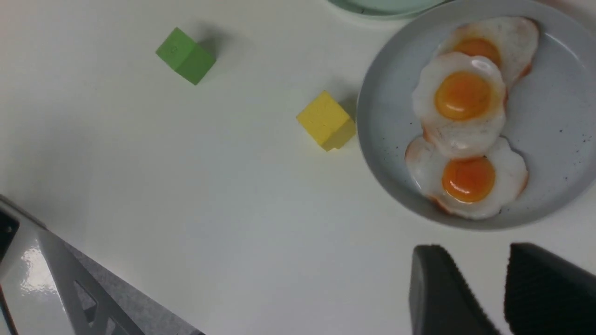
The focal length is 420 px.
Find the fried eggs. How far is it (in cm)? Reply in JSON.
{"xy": [461, 116], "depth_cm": 32.2}
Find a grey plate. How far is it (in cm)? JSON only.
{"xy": [554, 116], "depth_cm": 31.7}
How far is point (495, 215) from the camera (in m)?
0.314
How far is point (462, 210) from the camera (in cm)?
31.9
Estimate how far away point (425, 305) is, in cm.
8.7
